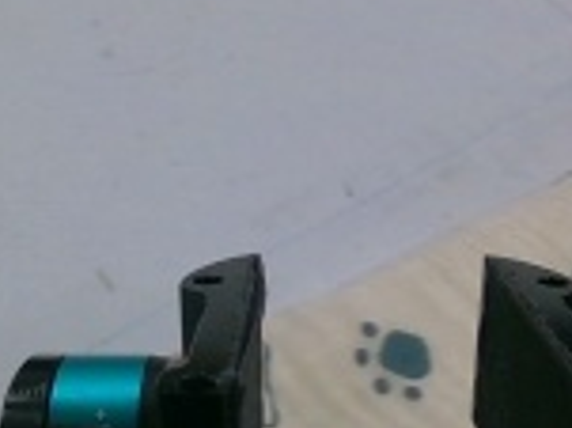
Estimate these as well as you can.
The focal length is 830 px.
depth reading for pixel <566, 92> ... 25.7 centimeters
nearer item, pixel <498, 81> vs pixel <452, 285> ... pixel <452, 285>
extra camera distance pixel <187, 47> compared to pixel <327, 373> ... 8.0 centimeters
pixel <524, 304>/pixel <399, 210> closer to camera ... pixel <524, 304>
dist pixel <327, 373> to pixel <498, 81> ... 13.8 centimeters
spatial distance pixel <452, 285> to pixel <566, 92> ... 11.8 centimeters
